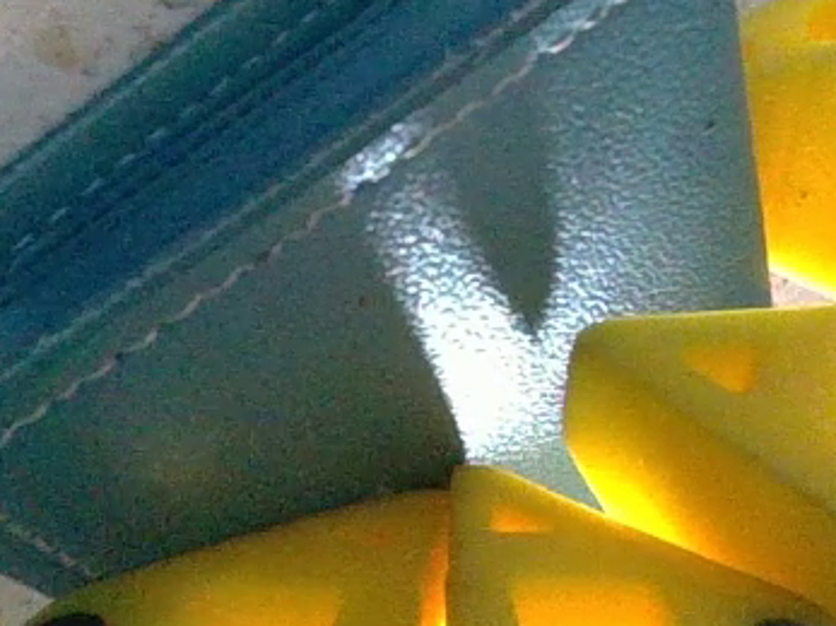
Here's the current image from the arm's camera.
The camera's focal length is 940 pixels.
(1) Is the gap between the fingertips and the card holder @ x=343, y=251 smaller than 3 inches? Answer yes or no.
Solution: yes
